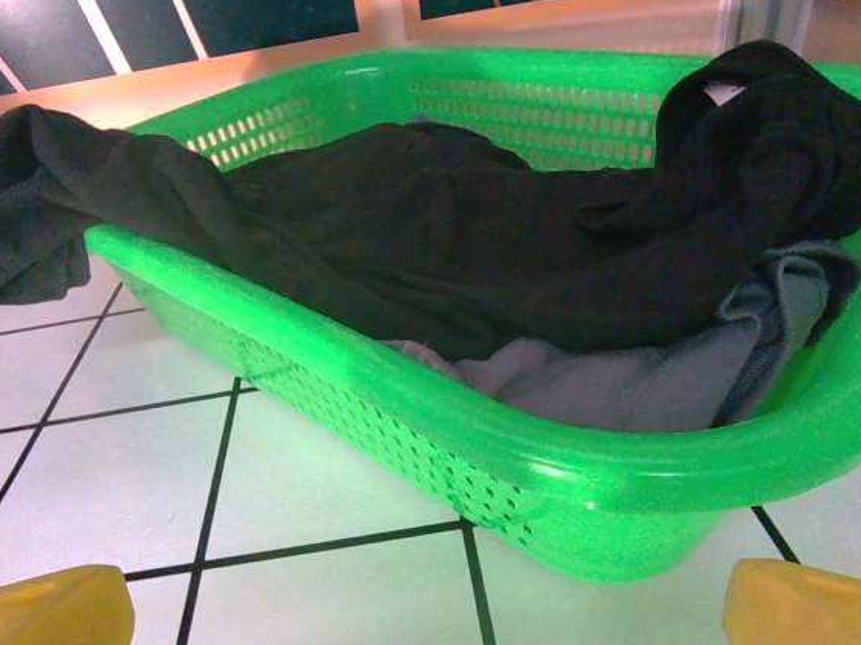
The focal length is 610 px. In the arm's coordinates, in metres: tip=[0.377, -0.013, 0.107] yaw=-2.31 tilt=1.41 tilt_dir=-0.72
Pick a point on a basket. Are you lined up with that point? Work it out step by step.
Basket: at (385, 388)
Spot straight below the gripper: below the image
Offset right in the image ≈ -0.009 m
Offset up in the image ≈ 0.053 m
Image right, in the arm's axes = (cos(yaw), sin(yaw)) = (cos(-2.31), sin(-2.31)) = (-0.674, -0.739)
Image up, in the arm's axes = (-sin(yaw), cos(yaw)) = (0.739, -0.674)
Move = offset right × image right + offset up × image up = -0.009 × (-0.674, -0.739) + 0.053 × (0.739, -0.674) = (0.045, -0.029) m
Goal = tip + move = (0.377, -0.013) + (0.045, -0.029) = (0.422, -0.042) m
Length of the move = √(0.045² + (-0.029)²) = 0.054 m
Lined up (within 0.02 m)? 0.054 ≥ 0.02, so no
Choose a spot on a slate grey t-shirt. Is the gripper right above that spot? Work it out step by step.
Slate grey t-shirt: at (646, 373)
Spot straight below the gripper: below the image
Offset right in the image ≈ 0.073 m
Offset up in the image ≈ 0.121 m
Image right, in the arm's axes = (cos(yaw), sin(yaw)) = (cos(-2.31), sin(-2.31)) = (-0.674, -0.739)
Image up, in the arm's axes = (-sin(yaw), cos(yaw)) = (0.739, -0.674)
Move = offset right × image right + offset up × image up = 0.073 × (-0.674, -0.739) + 0.121 × (0.739, -0.674) = (0.040, -0.136) m
Goal = tip + move = (0.377, -0.013) + (0.040, -0.136) = (0.417, -0.149) m
Length of the move = √(0.040² + (-0.136)²) = 0.142 m
Lined up (within 0.02 m)? 0.142 ≥ 0.02, so no
